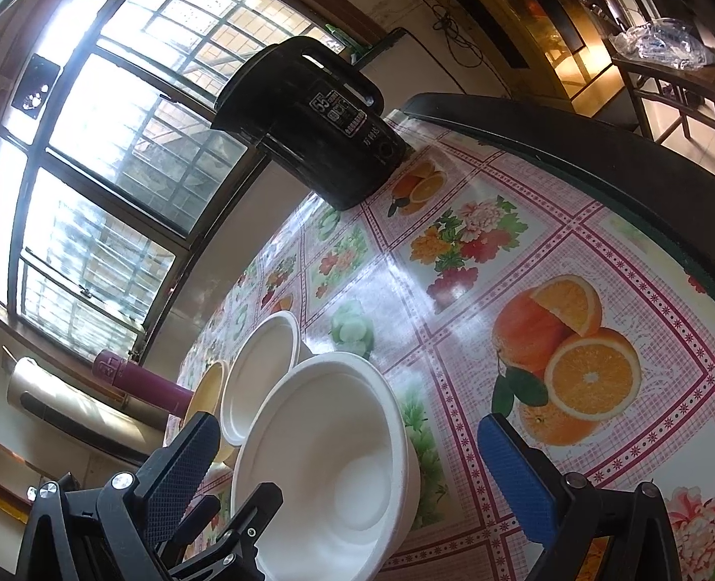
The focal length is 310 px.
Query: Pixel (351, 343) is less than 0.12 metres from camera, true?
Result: No.
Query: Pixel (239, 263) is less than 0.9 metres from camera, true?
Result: No.
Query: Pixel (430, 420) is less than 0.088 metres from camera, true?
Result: No.
